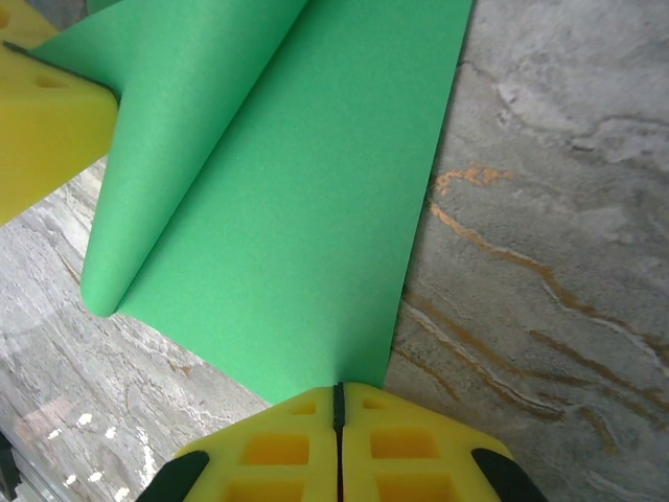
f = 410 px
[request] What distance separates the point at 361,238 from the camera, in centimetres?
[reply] roughly 8 cm
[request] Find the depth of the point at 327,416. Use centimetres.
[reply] roughly 7 cm
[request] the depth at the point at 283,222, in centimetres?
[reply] roughly 9 cm
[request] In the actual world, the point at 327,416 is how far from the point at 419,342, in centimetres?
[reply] roughly 2 cm
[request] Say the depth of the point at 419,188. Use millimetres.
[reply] roughly 68 mm
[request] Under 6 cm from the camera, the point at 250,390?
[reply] nope
